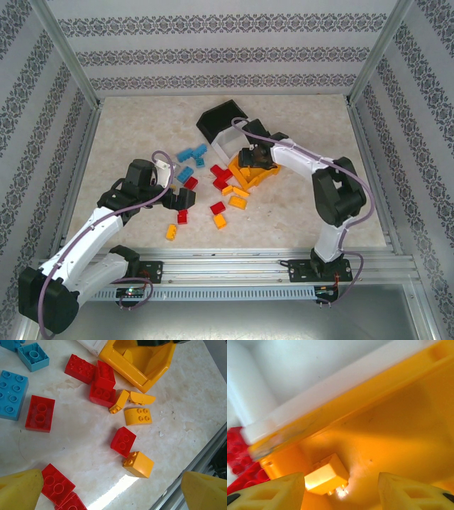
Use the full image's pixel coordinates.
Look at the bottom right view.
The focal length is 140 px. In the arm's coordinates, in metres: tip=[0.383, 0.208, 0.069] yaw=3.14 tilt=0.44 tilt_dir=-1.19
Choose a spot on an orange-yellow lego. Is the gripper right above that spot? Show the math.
Orange-yellow lego: at (327, 475)
Spot straight below the gripper: (350, 457)
Gap right in the image ~ -0.016 m
Gap up in the image ~ -0.008 m
Image right, in the arm's axes = (cos(yaw), sin(yaw)) = (cos(3.14), sin(3.14)) = (-1.000, 0.002)
Image up, in the arm's axes = (-sin(yaw), cos(yaw)) = (-0.002, -1.000)
Move = gap right * image right + gap up * image up = -0.016 * (-1.000, 0.002) + (-0.008) * (-0.002, -1.000) = (0.016, 0.008) m
New position = tip + move = (0.383, 0.208) + (0.016, 0.008) = (0.399, 0.216) m
Length of the move = sqrt(0.016**2 + 0.008**2) = 0.018 m
Lined up (within 0.02 m)? 0.018 < 0.02, so yes
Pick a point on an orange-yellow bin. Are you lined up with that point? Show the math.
Orange-yellow bin: at (397, 428)
Spot straight below the gripper: (350, 457)
Gap right in the image ~ 0.048 m
Gap up in the image ~ 0.031 m
Image right, in the arm's axes = (cos(yaw), sin(yaw)) = (cos(3.14), sin(3.14)) = (-1.000, 0.002)
Image up, in the arm's axes = (-sin(yaw), cos(yaw)) = (-0.002, -1.000)
Move = gap right * image right + gap up * image up = 0.048 * (-1.000, 0.002) + 0.031 * (-0.002, -1.000) = (-0.048, -0.031) m
New position = tip + move = (0.383, 0.208) + (-0.048, -0.031) = (0.335, 0.177) m
Length of the move = sqrt((-0.048)**2 + (-0.031)**2) = 0.057 m
Lined up (within 0.02 m)? 0.057 >= 0.02, so no
